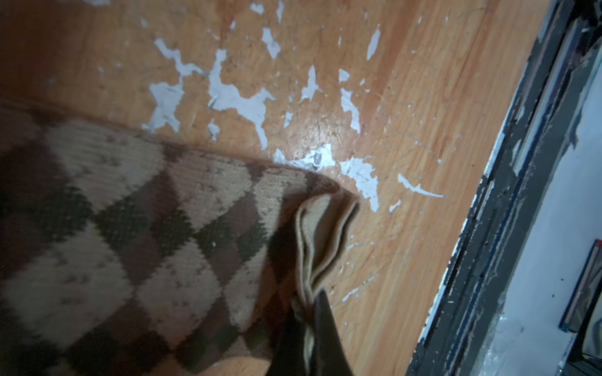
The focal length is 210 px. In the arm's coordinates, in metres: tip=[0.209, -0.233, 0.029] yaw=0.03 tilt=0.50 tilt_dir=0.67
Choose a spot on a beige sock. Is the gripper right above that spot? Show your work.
Beige sock: at (146, 228)
Spot straight below the gripper: (290, 280)
Gap right in the image ≈ -0.056 m
Gap up in the image ≈ 0.038 m
Image right, in the arm's axes = (cos(yaw), sin(yaw)) = (cos(0.03), sin(0.03)) = (1.000, 0.030)
Image up, in the arm's axes = (-sin(yaw), cos(yaw)) = (-0.030, 1.000)
Move = gap right × image right + gap up × image up = -0.056 × (1.000, 0.030) + 0.038 × (-0.030, 1.000) = (-0.057, 0.036) m
New position = tip + move = (0.209, -0.233) + (-0.057, 0.036) = (0.152, -0.197) m
Length of the move = √((-0.057)² + 0.036²) = 0.067 m
Lined up (within 0.02 m)? 0.067 ≥ 0.02, so no
